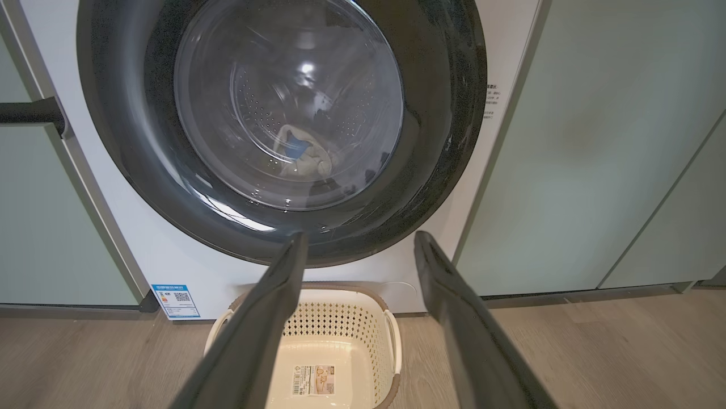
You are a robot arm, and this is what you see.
Question: Depth of the point at column 585, row 251 from the viewer in cm? Digits only.
Answer: 58.6

Question: Depth of the point at column 621, row 146 from the viewer in cm? Digits only.
Answer: 43.8

Question: Depth of the point at column 461, row 212 from the viewer in cm? Digits only.
Answer: 48.4

Question: Depth of the clothes at column 300, row 156 from the viewer in cm? Digits only.
Answer: 42.2

